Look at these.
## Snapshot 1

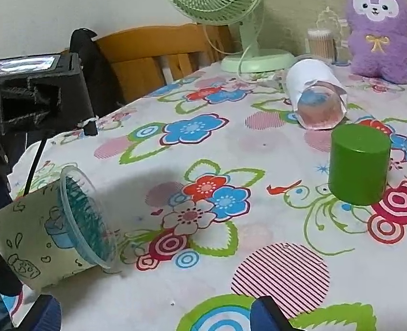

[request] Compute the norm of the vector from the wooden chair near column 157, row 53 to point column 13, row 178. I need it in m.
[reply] 0.672
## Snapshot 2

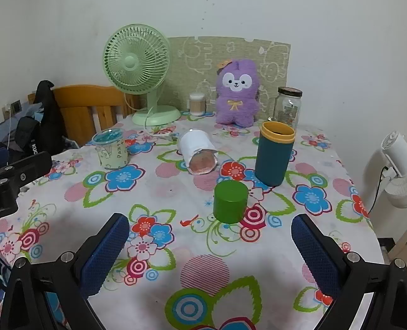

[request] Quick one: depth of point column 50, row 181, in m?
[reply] 0.350
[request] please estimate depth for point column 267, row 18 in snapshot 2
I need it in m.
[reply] 0.478
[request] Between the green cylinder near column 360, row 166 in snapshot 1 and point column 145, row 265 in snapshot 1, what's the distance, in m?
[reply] 0.171
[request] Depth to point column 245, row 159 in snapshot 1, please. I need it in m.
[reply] 0.292
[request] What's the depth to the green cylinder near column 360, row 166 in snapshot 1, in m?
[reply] 0.196
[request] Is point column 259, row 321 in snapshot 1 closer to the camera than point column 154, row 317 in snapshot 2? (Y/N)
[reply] Y.
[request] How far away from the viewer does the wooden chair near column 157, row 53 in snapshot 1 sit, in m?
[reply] 0.918
